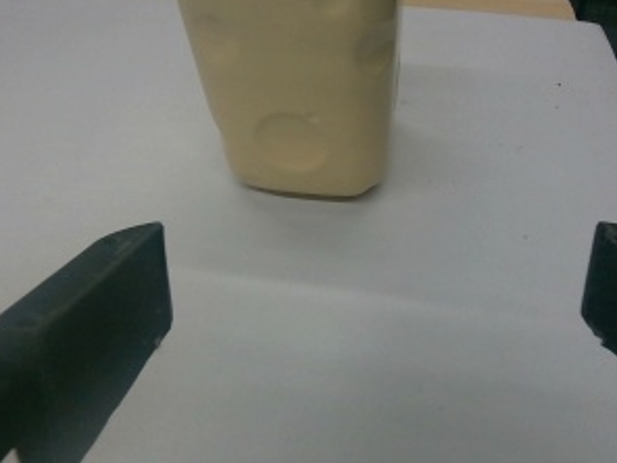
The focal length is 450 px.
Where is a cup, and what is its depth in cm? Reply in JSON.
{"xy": [292, 21], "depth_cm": 15.5}
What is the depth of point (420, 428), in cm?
16.0
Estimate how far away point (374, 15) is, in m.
0.153
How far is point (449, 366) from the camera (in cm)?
17.4
